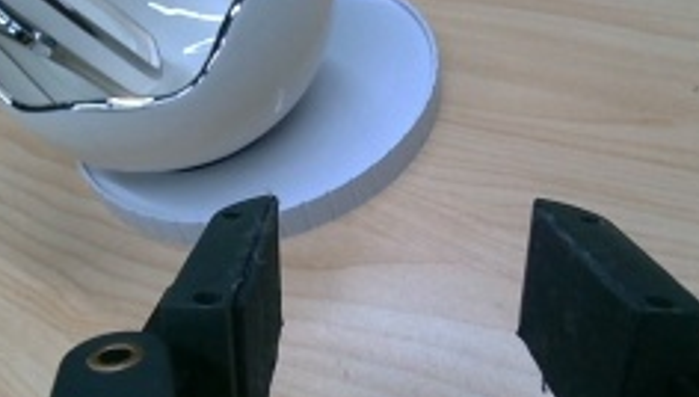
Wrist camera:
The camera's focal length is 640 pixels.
Along the viewing direction, how far away is the spot at pixel 667,152? -> 25 centimetres
depth from camera for the white egg-shaped bowl near 167,22 -> 28 centimetres
I'd like to know which is nearer the camera: the spot at pixel 327,262 or the spot at pixel 537,31. -> the spot at pixel 327,262
am i right that the spot at pixel 694,119 is further from camera than the spot at pixel 336,383 -> yes
what is distance of the spot at pixel 425,250 to the camera -> 24 centimetres
